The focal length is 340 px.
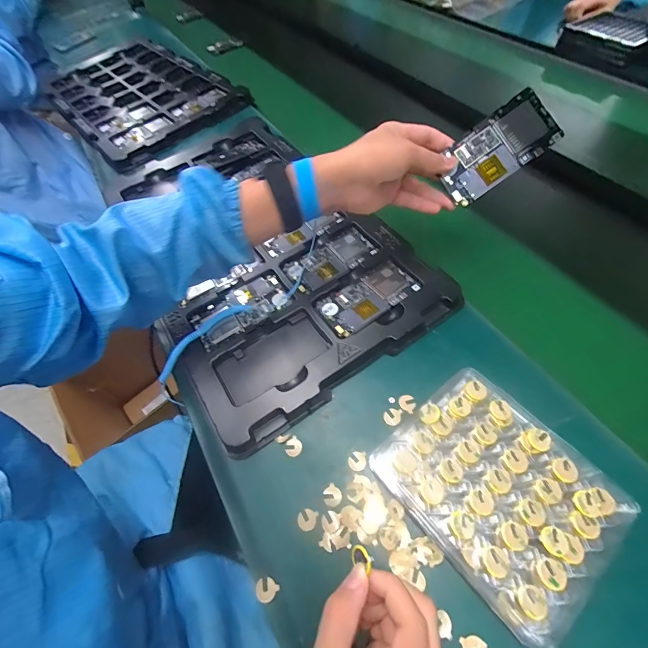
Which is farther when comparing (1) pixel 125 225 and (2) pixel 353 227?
(2) pixel 353 227

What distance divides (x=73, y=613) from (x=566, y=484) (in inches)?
15.48

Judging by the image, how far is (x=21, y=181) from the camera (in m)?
0.839

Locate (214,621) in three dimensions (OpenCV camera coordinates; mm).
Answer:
(-123, 333, 375)

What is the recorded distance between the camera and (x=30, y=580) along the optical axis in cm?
21.2

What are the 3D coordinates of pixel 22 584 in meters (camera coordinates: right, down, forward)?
(-0.187, 0.162, 0.208)

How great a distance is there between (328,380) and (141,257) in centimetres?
22.9

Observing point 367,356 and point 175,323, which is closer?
point 367,356

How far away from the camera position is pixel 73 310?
0.923ft

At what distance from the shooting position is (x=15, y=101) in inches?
31.87

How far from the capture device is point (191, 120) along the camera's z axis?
0.738 metres

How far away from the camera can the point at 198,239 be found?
1.099 ft

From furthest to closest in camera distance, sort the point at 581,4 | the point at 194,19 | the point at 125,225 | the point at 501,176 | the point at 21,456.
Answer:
the point at 194,19 > the point at 581,4 > the point at 501,176 > the point at 125,225 > the point at 21,456

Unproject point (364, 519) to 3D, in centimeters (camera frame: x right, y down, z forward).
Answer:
(3.8, 18.3, 31.4)

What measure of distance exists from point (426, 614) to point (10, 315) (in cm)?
36.5

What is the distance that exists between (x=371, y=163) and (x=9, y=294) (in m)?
0.333

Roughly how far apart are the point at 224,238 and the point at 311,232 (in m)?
0.186

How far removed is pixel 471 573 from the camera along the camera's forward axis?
26.9cm

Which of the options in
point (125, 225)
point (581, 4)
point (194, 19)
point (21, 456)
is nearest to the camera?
point (21, 456)

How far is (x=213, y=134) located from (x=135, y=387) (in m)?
0.692

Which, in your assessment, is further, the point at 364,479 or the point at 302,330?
the point at 302,330

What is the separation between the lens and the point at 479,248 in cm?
53.2

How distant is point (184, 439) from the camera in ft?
1.736
